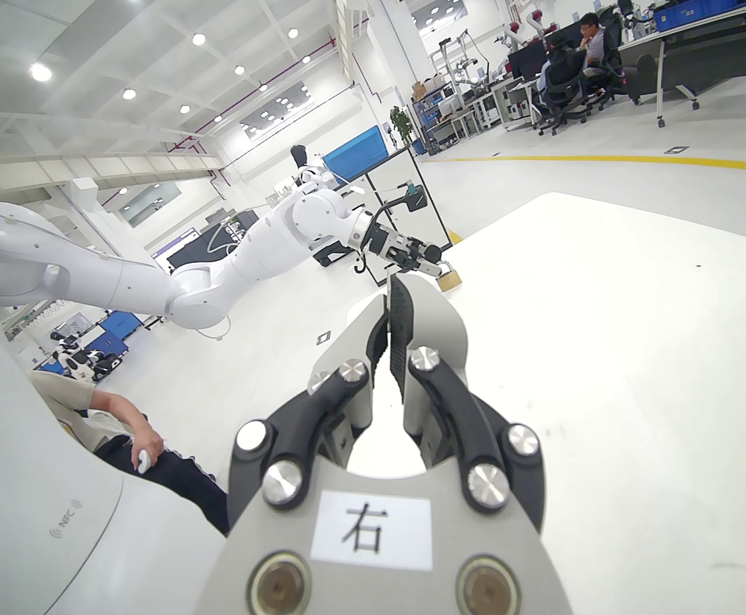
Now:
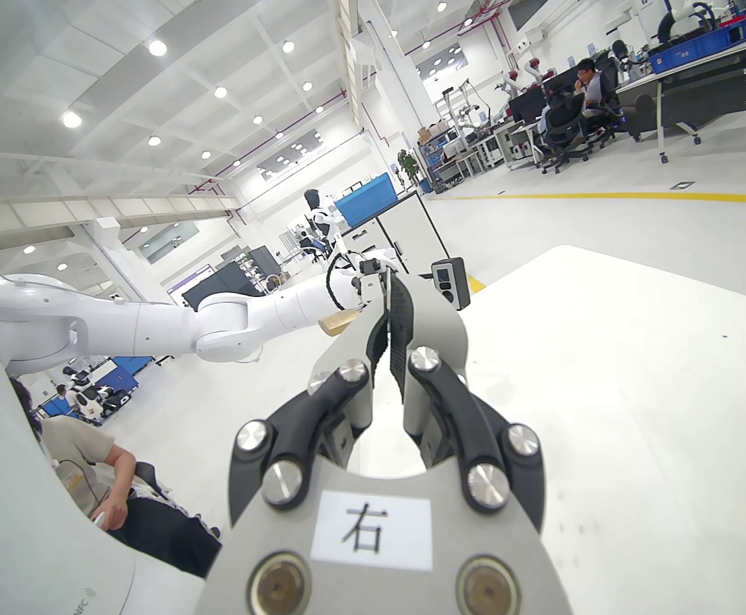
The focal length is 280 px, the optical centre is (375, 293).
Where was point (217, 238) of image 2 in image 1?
[200, 200]
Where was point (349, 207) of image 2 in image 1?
[338, 162]
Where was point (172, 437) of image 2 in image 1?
[166, 398]
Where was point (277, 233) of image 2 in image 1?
[264, 195]
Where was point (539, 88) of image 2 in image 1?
[540, 43]
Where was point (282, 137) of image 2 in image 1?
[267, 89]
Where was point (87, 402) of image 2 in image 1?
[78, 366]
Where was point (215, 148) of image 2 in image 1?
[194, 101]
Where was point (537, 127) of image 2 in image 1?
[536, 84]
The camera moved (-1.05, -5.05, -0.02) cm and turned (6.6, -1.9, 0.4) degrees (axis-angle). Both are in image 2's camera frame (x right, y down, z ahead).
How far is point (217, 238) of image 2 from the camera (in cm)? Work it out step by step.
Match in image 1: (200, 200)
Lens distortion: too large to triangulate
Depth ~ 572.0 cm
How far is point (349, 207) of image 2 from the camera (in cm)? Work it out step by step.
Match in image 1: (338, 162)
Lens distortion: small
Without the rotation = (338, 162) rotated by (-6.6, 1.9, -0.4) degrees = (348, 200)
Shift in y = 200 - 207 = -7 px, too small to triangulate
Depth ~ 200.6 cm
